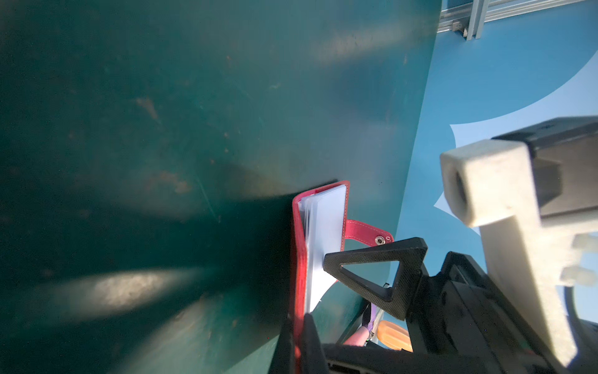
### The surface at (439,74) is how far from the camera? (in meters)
0.543 meters

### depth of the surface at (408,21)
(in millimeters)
290 millimeters

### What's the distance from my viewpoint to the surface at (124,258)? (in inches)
2.7 inches

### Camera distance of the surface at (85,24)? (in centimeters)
5.2 centimeters

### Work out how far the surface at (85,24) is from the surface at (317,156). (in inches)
4.9 inches

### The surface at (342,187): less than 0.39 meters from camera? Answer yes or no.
Yes

